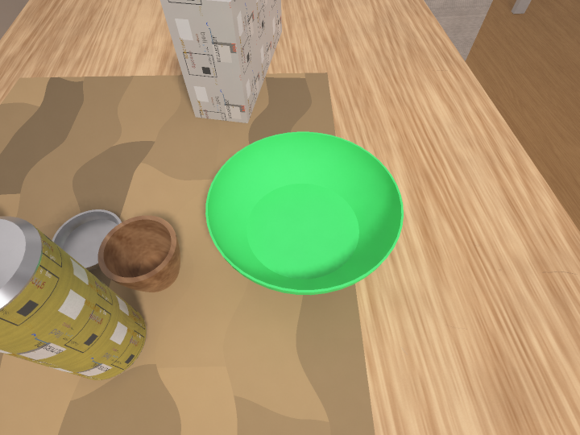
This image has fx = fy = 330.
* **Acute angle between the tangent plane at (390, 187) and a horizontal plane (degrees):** 77
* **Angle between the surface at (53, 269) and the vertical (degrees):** 0
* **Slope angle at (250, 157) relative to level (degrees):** 70
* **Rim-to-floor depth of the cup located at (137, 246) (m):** 0.041
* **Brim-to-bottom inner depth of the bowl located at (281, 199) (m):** 0.041
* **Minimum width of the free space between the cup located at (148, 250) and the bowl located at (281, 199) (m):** 0.025
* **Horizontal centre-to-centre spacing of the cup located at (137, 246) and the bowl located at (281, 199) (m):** 0.129
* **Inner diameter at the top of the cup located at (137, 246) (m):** 0.049
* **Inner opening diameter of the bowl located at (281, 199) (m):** 0.150
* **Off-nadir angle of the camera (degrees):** 34
